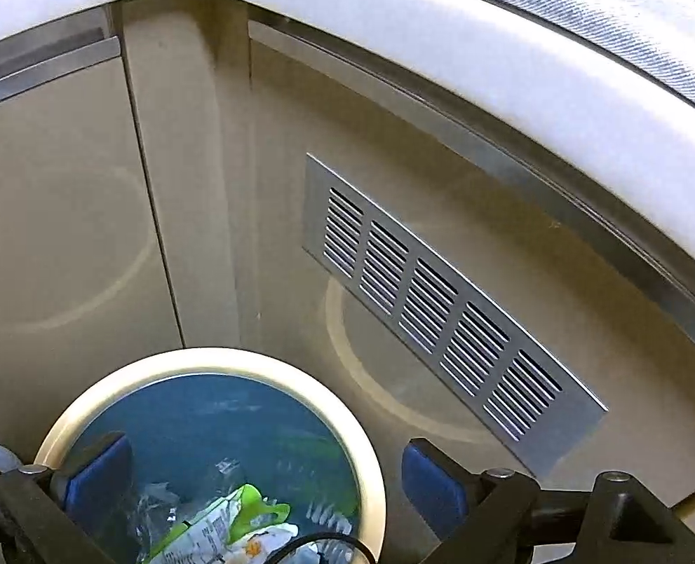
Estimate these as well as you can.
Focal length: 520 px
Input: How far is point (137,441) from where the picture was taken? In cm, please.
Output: 47.2 cm
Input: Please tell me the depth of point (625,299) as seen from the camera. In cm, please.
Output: 19.4 cm
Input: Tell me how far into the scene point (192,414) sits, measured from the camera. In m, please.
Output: 0.490 m
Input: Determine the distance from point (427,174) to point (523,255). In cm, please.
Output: 6.3 cm
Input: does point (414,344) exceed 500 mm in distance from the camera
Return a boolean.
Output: false
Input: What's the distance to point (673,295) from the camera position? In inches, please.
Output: 6.8 in
